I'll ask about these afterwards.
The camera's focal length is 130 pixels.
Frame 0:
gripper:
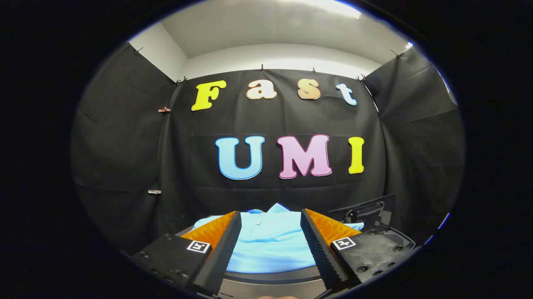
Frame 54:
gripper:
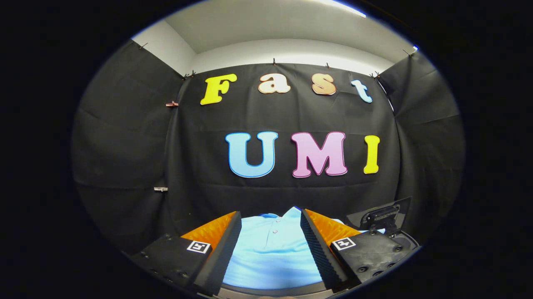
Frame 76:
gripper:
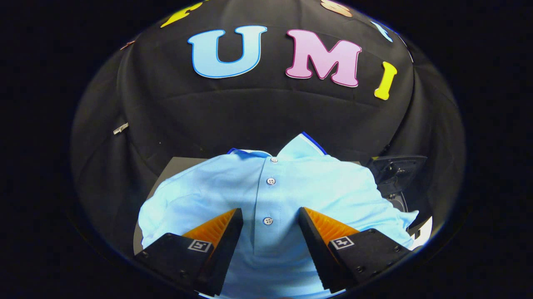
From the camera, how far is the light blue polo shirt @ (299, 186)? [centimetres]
Depth: 16.7 cm.
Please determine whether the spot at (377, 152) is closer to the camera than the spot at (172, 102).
No.
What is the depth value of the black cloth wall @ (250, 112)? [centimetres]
Looks like 59.1 cm.
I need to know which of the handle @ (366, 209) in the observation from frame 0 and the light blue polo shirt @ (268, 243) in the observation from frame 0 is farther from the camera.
The handle is deeper.
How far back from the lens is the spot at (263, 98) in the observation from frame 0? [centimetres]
95.4 cm, roughly.
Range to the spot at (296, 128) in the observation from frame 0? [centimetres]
It's 90.4 cm away.
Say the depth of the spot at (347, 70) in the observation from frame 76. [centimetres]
Roughly 44.4 cm.
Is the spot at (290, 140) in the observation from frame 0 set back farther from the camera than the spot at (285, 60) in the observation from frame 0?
No.
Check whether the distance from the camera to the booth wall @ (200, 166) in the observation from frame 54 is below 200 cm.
Yes.
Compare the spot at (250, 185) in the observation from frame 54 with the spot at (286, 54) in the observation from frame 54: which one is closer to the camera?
Going with the spot at (250, 185) in the observation from frame 54.
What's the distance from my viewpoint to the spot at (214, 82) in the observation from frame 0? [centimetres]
100.1 cm or so.
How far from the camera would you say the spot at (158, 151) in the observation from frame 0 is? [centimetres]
82.0 cm.
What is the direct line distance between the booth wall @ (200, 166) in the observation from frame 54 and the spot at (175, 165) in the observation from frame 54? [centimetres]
Roughly 23.2 cm in a straight line.
